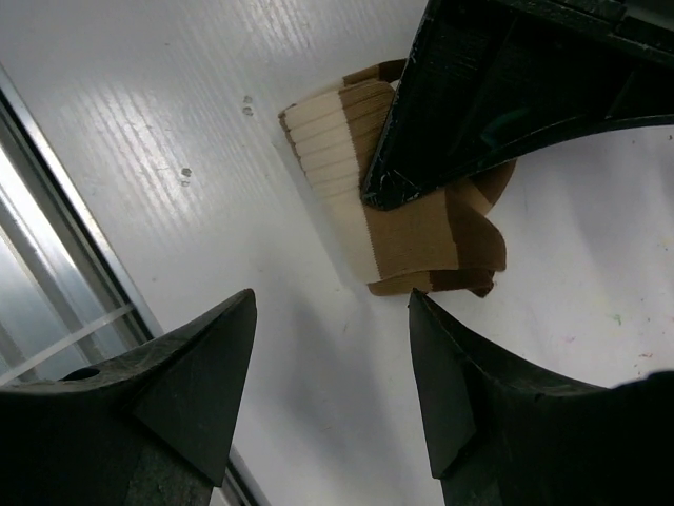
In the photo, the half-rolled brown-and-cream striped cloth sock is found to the right of the gripper.
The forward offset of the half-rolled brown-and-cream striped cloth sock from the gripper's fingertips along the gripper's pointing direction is 2.1 cm.
